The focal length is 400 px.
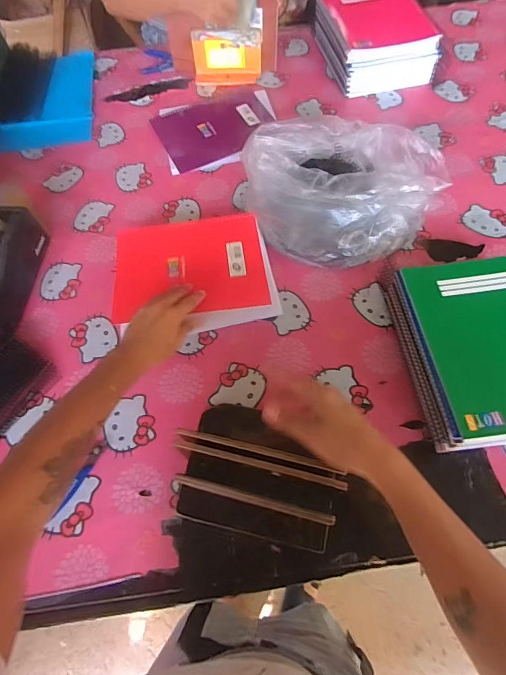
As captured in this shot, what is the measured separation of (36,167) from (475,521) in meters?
1.042

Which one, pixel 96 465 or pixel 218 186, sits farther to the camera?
pixel 218 186

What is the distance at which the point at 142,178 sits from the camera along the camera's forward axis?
82.4cm

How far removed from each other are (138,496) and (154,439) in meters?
0.077

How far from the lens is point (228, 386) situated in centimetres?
62.6

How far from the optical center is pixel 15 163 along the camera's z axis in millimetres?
875

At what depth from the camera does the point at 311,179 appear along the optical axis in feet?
2.041

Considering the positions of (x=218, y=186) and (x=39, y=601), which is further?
(x=218, y=186)

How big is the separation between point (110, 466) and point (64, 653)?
3.578 feet

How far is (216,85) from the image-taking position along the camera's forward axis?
950mm

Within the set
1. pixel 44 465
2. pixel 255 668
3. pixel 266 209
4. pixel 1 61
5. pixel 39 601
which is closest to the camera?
pixel 255 668

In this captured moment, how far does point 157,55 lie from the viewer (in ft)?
3.281

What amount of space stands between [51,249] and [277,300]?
450mm

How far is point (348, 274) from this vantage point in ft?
2.312

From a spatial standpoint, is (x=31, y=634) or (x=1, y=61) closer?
(x=1, y=61)

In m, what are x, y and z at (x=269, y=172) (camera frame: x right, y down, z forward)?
(0.026, -0.264, 0.620)

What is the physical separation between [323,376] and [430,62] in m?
0.777

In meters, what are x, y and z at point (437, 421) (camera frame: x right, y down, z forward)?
(0.245, 0.109, 0.557)

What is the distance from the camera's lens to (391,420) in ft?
1.960

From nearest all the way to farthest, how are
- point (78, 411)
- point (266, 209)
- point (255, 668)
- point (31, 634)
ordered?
1. point (255, 668)
2. point (78, 411)
3. point (266, 209)
4. point (31, 634)

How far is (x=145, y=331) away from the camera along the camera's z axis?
0.524 metres

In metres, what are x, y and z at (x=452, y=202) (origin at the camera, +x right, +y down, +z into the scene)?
(0.378, -0.259, 0.758)

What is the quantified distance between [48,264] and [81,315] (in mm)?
139
